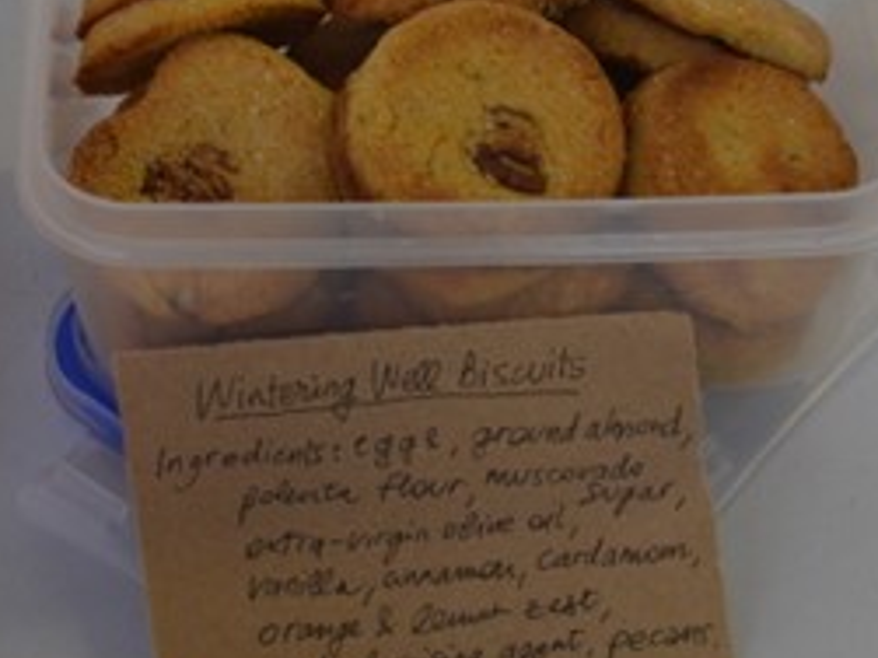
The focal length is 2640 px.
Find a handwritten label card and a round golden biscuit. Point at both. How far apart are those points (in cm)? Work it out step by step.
Handwritten label card: pixel (425, 526), depth ≈ 53.4 cm
Round golden biscuit: pixel (477, 113), depth ≈ 54.2 cm
Difference in the image plane ≈ 8.5 cm
Depth difference = 54.2 − 53.4 = 0.8 cm
Distance = √(difference in the image plane² + depth difference²) = √(8.5² + 0.8²) = 8.5 cm
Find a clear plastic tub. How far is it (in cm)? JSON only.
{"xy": [487, 239], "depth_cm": 51.9}
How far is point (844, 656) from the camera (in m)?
0.548
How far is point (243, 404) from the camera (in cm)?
52.6
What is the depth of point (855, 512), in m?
0.576
